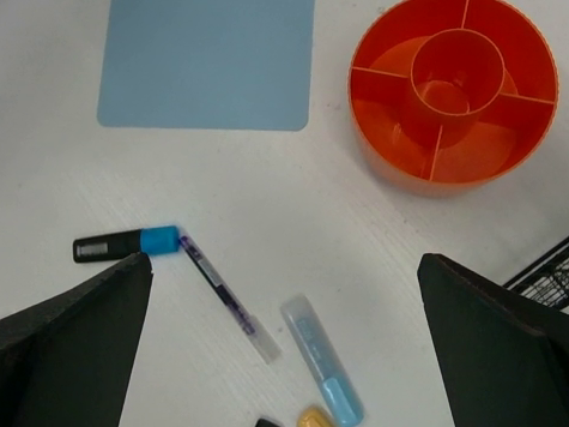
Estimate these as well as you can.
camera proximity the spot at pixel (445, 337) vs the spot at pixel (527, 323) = the spot at pixel (527, 323)
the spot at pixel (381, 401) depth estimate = 41.1 cm
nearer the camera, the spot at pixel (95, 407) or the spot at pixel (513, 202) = the spot at pixel (95, 407)
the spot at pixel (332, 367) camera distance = 41.2 cm
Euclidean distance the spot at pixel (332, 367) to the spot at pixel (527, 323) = 34.3 cm
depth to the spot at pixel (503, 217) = 41.0 cm
